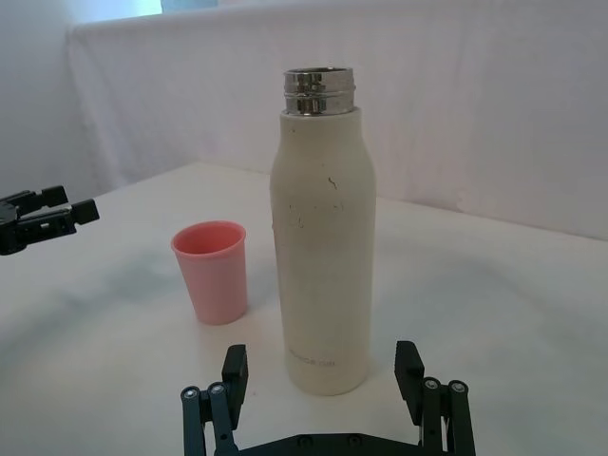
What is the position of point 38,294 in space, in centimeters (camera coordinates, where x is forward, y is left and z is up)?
(42.1, 30.5, -6.8)

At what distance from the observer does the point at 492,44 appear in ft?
1.447

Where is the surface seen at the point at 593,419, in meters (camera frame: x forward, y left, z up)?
(0.252, -0.194, -0.126)

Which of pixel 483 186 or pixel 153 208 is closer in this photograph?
pixel 483 186

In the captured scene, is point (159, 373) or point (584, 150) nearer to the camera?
point (159, 373)

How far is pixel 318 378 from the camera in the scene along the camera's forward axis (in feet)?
0.896

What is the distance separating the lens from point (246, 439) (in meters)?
0.252

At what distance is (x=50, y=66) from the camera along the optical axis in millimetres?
890

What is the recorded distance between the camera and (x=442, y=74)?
0.487 meters

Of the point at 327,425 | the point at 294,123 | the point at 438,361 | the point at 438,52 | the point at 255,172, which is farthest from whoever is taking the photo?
the point at 255,172

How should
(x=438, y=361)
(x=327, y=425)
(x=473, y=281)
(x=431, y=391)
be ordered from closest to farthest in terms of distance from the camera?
(x=431, y=391)
(x=327, y=425)
(x=438, y=361)
(x=473, y=281)

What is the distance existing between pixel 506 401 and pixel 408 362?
167 mm

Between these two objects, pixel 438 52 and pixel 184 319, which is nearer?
pixel 184 319

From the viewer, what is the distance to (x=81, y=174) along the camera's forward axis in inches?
39.89

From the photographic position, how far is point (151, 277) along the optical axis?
1.445 ft

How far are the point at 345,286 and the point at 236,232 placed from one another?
0.156 meters

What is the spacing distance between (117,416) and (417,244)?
1.215ft

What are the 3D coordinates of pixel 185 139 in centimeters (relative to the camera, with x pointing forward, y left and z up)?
(82.6, 26.9, 21.0)

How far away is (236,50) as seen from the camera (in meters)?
0.650

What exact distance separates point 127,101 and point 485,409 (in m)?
0.937

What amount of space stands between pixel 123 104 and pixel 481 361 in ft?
3.052

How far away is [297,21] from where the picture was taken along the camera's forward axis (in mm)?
565

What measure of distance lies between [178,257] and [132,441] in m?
0.140
